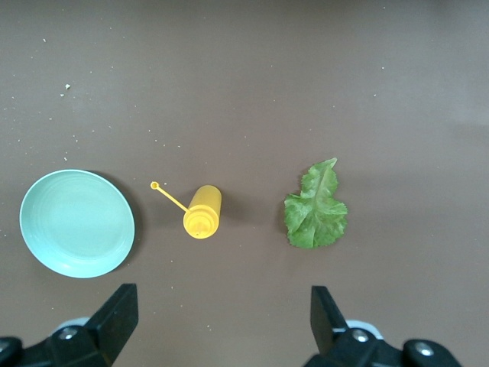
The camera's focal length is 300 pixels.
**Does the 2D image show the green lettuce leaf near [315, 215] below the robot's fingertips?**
No.

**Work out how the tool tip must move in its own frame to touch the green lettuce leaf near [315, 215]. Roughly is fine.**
The gripper should go 137 mm right, 39 mm down and 362 mm forward.

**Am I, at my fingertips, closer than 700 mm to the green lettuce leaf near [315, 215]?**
Yes.

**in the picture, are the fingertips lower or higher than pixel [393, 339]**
In the picture, the fingertips appear higher than pixel [393, 339].

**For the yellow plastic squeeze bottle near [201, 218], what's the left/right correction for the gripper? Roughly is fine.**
Looks like 45 mm left.

